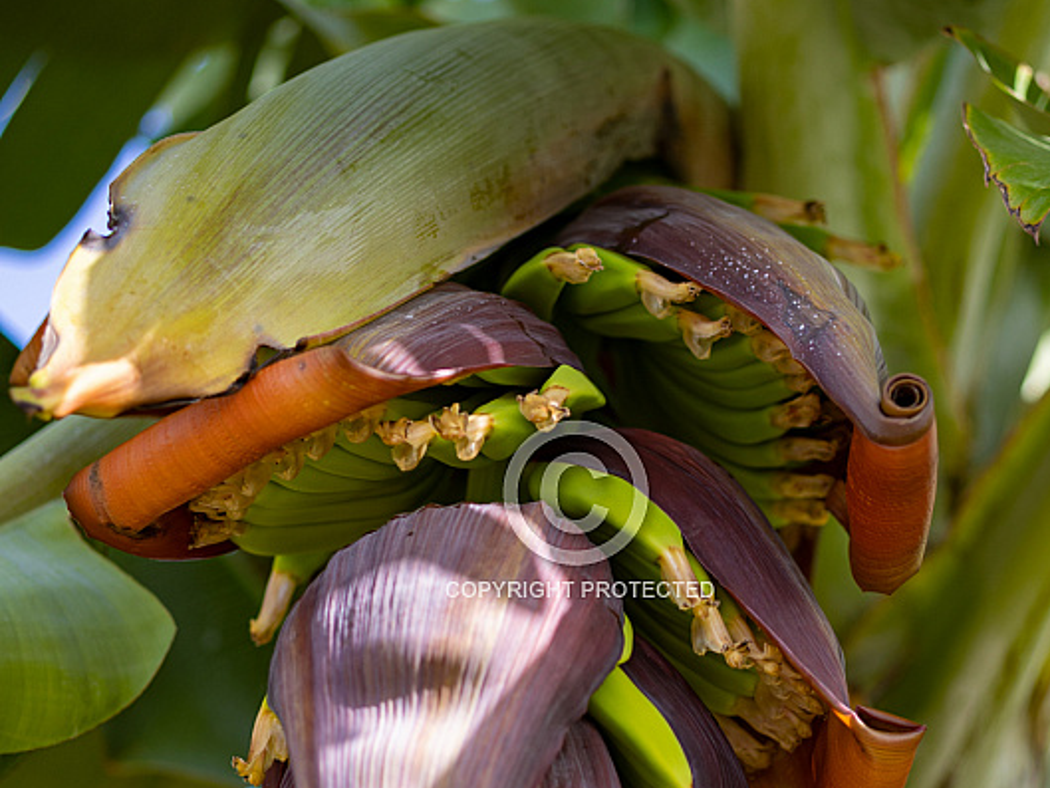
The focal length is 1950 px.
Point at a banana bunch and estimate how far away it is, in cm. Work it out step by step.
Position in the image: (378, 473)
Edges: (195, 544), (584, 378)
Apparent size = sqrt((584 - 195)^2 + (544 - 378)^2) = 423 px
Actual size ≈ 13.9 cm
Depth = focal length * actual size / apparent size = 1950 * 13.9 / 423 = 64.1 cm
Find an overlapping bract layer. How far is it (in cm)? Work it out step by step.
Position in the image: (810, 342)
Edges: (636, 191), (925, 536)
Apparent size = sqrt((925 - 636)^2 + (536 - 191)^2) = 450 px
Actual size ≈ 14.3 cm
Depth = focal length * actual size / apparent size = 1950 * 14.3 / 450 = 62.0 cm
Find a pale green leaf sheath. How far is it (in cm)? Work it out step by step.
Position in the image: (354, 199)
Edges: (14, 378), (675, 62)
Apparent size = sqrt((675 - 14)^2 + (378 - 62)^2) = 733 px
Actual size ≈ 23.6 cm
Depth = focal length * actual size / apparent size = 1950 * 23.6 / 733 = 62.8 cm
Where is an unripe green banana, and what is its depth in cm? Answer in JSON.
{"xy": [650, 765], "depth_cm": 56.3}
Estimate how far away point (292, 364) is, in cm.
58.1
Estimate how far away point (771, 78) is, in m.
0.852
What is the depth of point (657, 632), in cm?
63.8
